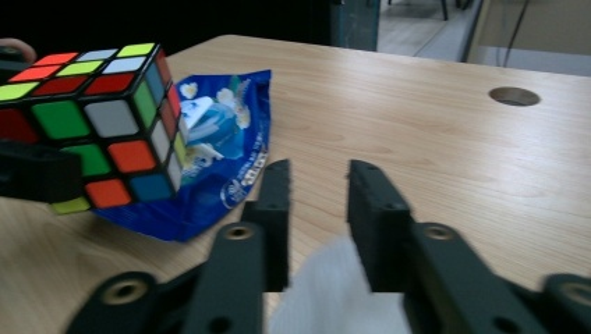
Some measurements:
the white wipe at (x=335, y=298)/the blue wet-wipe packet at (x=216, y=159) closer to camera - the white wipe
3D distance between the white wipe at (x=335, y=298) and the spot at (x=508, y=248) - 0.118 m
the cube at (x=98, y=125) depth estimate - 0.121 m
